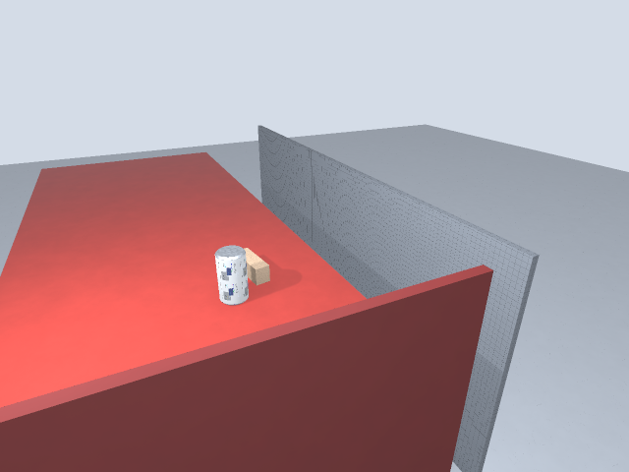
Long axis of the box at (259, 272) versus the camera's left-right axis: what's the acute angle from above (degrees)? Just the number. 55
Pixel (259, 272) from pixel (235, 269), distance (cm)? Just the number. 11.5
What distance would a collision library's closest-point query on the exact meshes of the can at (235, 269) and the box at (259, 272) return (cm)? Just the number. 3.7
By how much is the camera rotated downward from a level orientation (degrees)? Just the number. 25
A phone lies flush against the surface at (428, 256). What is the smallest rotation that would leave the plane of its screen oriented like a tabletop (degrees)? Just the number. 90
